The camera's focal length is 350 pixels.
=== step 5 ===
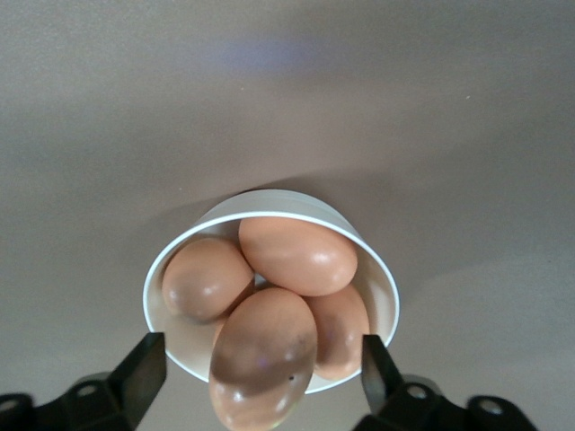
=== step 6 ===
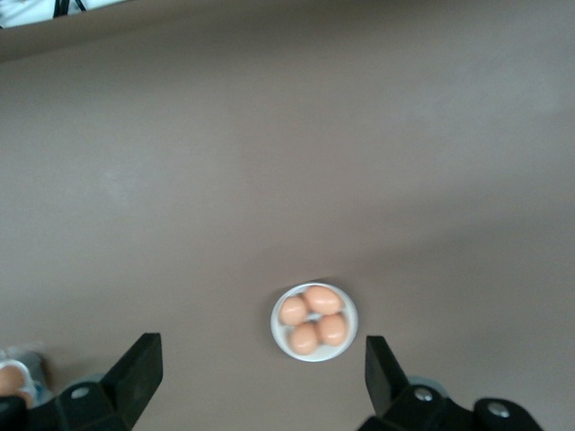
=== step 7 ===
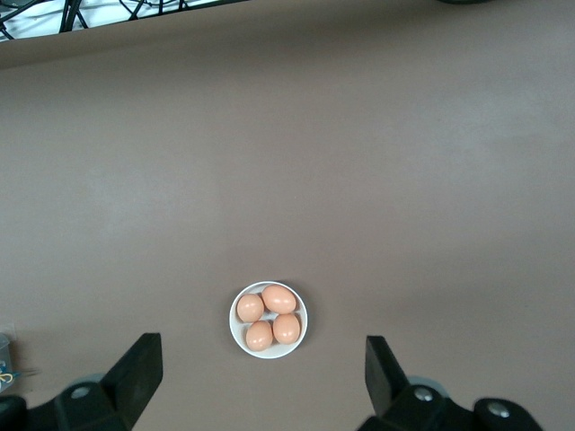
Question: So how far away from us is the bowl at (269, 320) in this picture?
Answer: 0.557 m

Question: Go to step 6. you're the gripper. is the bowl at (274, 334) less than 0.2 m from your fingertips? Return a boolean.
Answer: False

